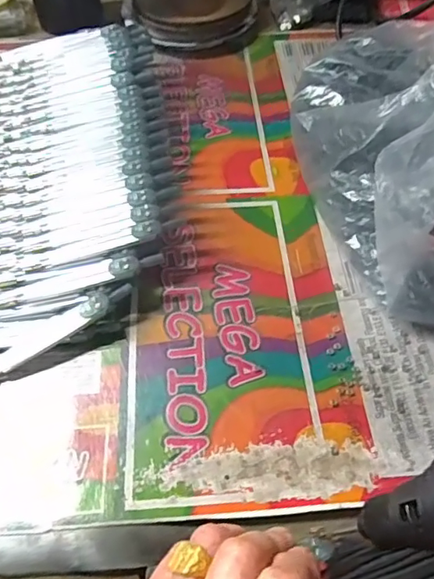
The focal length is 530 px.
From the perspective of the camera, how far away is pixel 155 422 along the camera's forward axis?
296 mm

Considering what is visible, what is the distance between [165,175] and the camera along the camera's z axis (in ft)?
1.219

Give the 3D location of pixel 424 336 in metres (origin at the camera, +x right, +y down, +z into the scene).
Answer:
(0.132, 0.030, 0.331)

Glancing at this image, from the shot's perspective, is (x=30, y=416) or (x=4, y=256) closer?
(x=30, y=416)

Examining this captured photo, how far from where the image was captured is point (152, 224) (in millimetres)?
341

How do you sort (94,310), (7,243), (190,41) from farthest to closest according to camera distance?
1. (190,41)
2. (7,243)
3. (94,310)

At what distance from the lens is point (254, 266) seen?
365mm

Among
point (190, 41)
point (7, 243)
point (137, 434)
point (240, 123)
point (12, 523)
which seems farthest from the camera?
point (190, 41)

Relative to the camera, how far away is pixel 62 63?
46.4 centimetres

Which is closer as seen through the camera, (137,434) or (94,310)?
(137,434)

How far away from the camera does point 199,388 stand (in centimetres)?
30.9

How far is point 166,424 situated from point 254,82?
1.124 feet

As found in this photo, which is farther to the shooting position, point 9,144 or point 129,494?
point 9,144

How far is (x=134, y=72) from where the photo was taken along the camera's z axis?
43.2cm

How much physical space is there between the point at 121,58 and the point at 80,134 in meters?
0.087

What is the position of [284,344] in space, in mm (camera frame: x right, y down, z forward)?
(42, 35, 328)

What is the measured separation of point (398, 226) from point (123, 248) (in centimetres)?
17.3

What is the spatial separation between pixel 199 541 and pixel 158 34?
0.469 meters

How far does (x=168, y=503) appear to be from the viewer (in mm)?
267

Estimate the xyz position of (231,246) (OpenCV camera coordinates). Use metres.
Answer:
(0.010, -0.030, 0.375)

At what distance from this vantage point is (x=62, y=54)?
47.4cm

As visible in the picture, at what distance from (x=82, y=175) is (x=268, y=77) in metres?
0.222

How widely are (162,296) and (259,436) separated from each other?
0.113m
